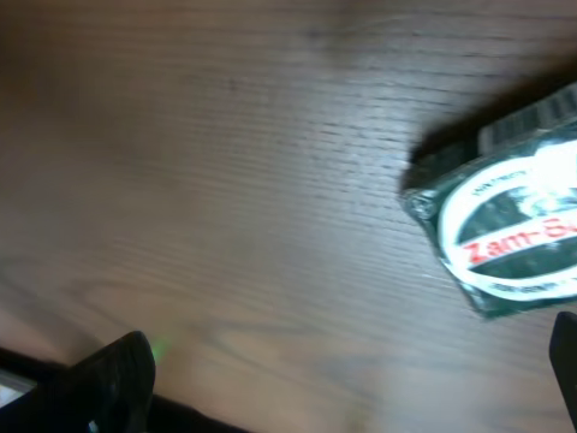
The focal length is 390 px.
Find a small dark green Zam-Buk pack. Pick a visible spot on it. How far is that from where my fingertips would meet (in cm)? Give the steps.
Where the fingertips would meet: pixel (340, 358), depth ≈ 9.5 cm
Small dark green Zam-Buk pack: pixel (530, 212), depth ≈ 11.1 cm
Forward = object depth - fingertip depth = 11.1 - 9.5 = 1.6 cm
Right of the fingertips ≈ 5.4 cm
Down from the fingertips ≈ -3.6 cm
Straight-line distance = sqrt(forward^2 + right^2 + down^2) = sqrt(1.6^2 + 5.4^2 + (-3.6)^2) = 6.7 cm
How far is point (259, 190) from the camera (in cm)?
17.5
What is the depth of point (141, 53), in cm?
15.0
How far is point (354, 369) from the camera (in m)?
0.243
